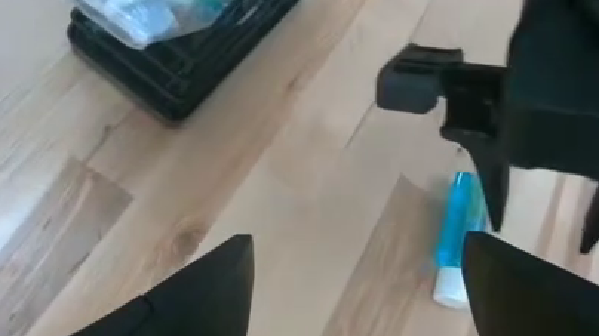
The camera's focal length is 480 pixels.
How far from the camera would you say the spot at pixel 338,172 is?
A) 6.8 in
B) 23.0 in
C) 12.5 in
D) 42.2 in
C)

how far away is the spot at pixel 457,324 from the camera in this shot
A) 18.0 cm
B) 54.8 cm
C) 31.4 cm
C)

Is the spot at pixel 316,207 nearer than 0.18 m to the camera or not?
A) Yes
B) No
B)

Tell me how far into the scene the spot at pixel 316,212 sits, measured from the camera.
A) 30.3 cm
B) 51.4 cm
A)

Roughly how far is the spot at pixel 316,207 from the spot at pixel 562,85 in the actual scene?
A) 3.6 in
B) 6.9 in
B)

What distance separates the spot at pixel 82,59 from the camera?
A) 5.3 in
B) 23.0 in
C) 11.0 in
C)

